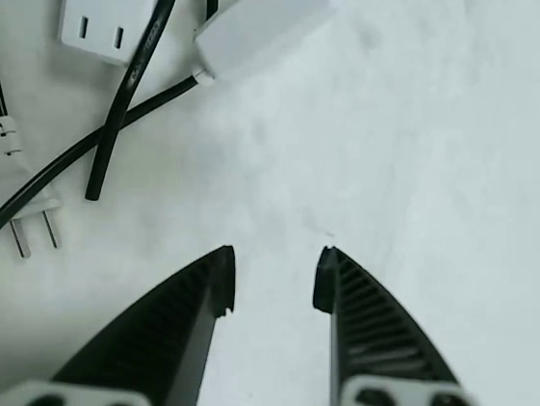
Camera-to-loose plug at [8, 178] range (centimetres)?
roughly 16.7 cm
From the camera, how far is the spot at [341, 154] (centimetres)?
roughly 18.2 cm
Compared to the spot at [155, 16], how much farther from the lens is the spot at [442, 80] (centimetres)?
roughly 3.0 cm
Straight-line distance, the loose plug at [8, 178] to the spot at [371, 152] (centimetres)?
roughly 14.5 cm
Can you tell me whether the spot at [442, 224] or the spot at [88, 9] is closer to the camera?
the spot at [88, 9]
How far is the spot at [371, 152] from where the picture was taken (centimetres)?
roughly 18.3 cm
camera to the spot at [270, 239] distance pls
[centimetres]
roughly 18.3 cm
